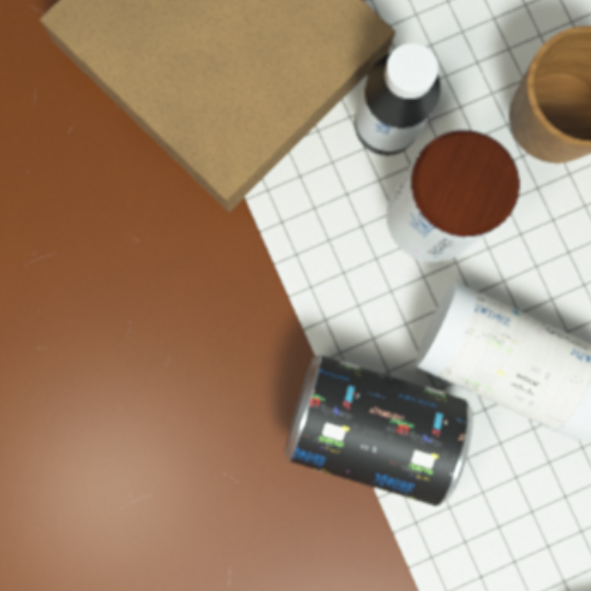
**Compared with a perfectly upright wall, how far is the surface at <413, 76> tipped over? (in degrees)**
90 deg

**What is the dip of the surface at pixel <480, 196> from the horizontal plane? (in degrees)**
0 deg

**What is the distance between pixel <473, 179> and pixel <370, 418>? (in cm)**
16.1 cm

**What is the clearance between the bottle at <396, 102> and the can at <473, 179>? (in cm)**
1.9 cm

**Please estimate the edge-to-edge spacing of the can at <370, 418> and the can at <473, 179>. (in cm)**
8.7 cm

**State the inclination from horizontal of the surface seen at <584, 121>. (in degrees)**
0 deg

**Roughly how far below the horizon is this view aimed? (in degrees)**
84 deg

